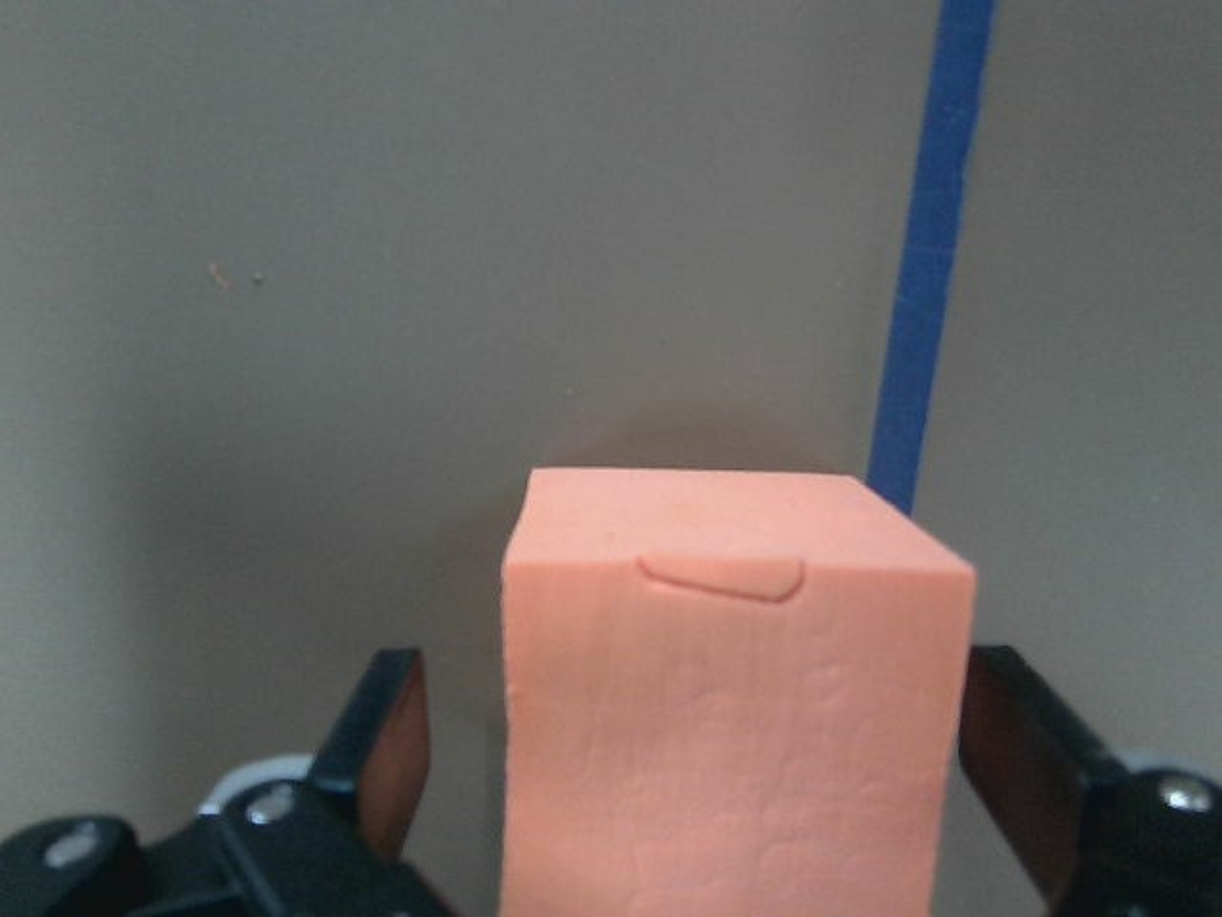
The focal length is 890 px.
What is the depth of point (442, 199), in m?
0.161
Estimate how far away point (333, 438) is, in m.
0.169
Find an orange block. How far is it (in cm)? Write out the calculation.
Location: (736, 644)
Edge pixels: (507, 692), (959, 697)
Size in the image = √((959 - 507)² + (697 - 692)²) = 452 px
Real size ≈ 5.9 cm
Depth = focal length × real size / size in the image = 890 × 5.9 / 452 = 11.6 cm
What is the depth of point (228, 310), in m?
0.164
